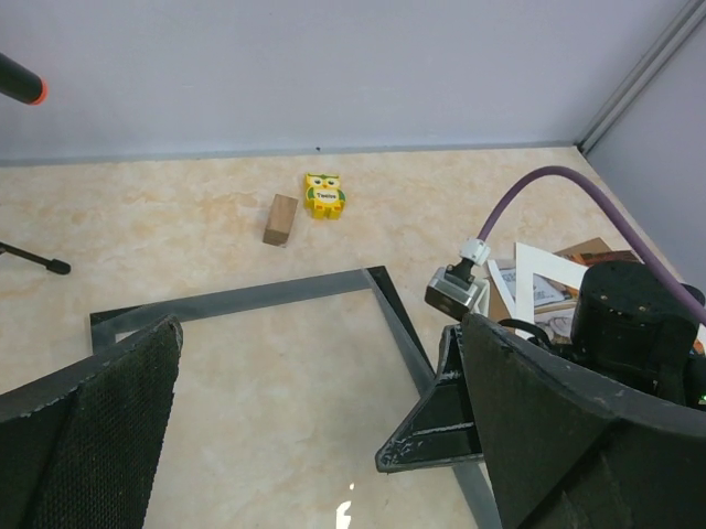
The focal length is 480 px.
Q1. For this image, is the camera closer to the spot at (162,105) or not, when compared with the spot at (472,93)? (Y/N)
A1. Y

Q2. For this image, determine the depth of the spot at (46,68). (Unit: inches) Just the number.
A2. 19.7

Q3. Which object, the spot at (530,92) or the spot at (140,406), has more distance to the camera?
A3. spot at (530,92)

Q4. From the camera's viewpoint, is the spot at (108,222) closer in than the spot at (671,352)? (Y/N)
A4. N

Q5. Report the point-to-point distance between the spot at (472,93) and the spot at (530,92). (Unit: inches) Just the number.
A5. 4.4

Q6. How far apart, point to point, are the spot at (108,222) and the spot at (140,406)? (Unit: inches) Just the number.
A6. 19.7

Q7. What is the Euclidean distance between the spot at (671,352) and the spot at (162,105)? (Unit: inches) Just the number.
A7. 22.8

